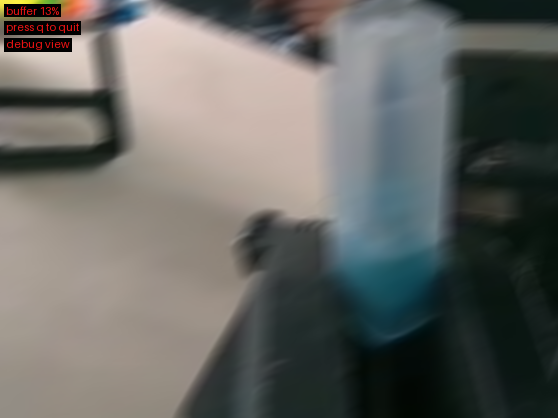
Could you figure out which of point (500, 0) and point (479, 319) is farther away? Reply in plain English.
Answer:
Point (500, 0) is further away.
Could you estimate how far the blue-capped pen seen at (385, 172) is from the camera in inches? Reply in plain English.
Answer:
I'd say 2.8 inches.
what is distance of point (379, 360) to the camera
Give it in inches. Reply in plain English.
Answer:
2.8 inches.
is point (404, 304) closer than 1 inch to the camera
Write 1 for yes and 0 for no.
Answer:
0
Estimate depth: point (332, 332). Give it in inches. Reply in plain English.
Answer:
The depth is 2.6 inches.
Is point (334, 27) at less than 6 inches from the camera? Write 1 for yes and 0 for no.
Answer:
1
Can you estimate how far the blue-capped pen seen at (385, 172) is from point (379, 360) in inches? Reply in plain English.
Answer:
Roughly 0.7 inches in a straight line.
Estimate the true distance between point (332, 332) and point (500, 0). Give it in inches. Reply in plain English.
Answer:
Around 2.7 inches, point to point.
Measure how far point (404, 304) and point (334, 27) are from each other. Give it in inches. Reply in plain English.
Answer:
1.1 inches
